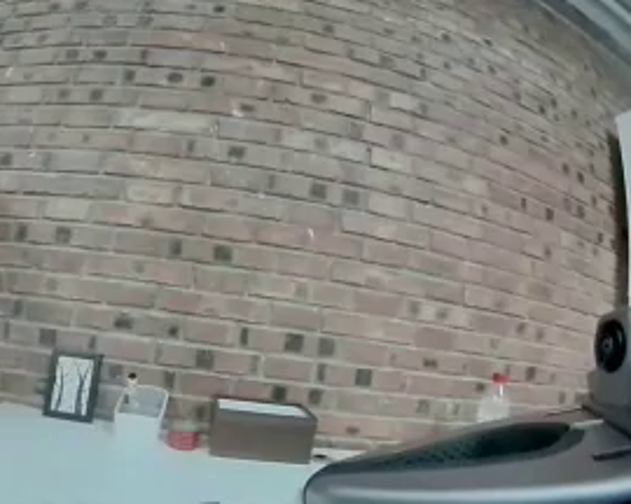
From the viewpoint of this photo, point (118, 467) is 42.1 cm away.
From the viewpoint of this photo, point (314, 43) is 92.3 cm away.
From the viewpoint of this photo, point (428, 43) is 104.7 cm away.
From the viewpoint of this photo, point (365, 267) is 84.7 cm away.
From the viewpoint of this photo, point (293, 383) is 75.0 cm away.
